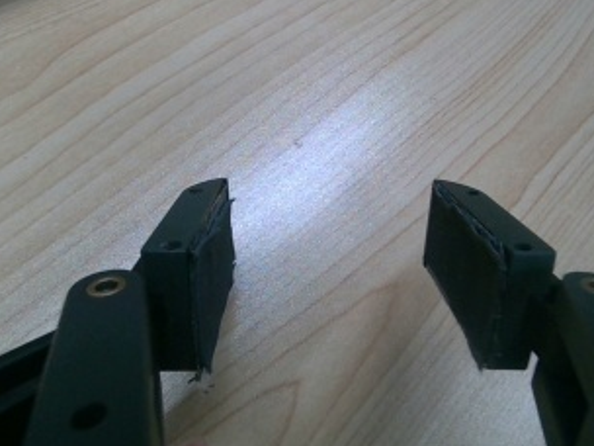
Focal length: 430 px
Question: Roughly how far is the spot at pixel (x=563, y=376) from the spot at pixel (x=120, y=45) in the actual scene, in m? Leave out the unit.
Answer: 0.155

Question: between the spot at pixel (x=174, y=38) and the spot at pixel (x=520, y=265) which is further from camera
Answer: spot at pixel (x=174, y=38)

Question: In this picture, how far from the camera is the spot at pixel (x=188, y=200), in m? Leave out the unit.
Answer: 0.093

